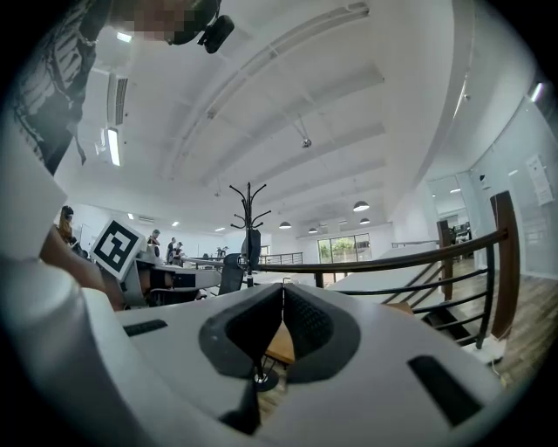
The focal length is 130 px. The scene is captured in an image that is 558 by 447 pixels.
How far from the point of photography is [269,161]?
3.680m

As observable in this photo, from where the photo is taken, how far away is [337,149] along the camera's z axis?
3.180 metres

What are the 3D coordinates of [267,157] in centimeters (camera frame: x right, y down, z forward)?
(-45.5, -178.6, 351.9)

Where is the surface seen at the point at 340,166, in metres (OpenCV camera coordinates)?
(1.822, -1.711, 3.807)

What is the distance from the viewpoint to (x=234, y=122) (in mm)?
2272

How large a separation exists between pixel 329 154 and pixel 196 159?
12.212 ft

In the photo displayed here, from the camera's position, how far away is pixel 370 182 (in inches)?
171.84

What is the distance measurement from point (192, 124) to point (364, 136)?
3.829 metres

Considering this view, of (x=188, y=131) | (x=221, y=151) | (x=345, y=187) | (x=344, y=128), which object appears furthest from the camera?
(x=345, y=187)

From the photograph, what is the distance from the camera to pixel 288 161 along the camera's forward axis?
3766 millimetres

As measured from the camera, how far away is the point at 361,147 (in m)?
3.017

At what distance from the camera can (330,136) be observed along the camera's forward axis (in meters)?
2.813

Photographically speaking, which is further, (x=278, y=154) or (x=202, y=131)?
(x=278, y=154)

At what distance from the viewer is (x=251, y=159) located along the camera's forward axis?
3.535 meters

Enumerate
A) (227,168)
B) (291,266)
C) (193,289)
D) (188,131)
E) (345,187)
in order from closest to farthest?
(193,289), (291,266), (188,131), (227,168), (345,187)

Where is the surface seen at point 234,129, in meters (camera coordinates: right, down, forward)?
(-1.077, -1.984, 2.444)

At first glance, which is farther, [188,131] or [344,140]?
[344,140]

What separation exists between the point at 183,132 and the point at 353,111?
3.507m

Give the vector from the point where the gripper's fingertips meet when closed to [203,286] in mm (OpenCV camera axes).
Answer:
(-110, 45, 56)

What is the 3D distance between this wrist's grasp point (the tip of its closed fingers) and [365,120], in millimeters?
3646

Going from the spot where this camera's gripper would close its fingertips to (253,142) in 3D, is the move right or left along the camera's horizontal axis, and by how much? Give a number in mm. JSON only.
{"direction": "left", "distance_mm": 717}

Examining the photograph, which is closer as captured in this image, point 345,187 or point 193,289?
point 193,289

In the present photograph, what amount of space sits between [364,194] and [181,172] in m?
6.920

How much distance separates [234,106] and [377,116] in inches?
118.75

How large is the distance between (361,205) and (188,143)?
4.862 metres

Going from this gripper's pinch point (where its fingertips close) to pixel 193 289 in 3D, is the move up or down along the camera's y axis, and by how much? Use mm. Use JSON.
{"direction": "down", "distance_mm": 45}

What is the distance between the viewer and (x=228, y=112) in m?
2.006
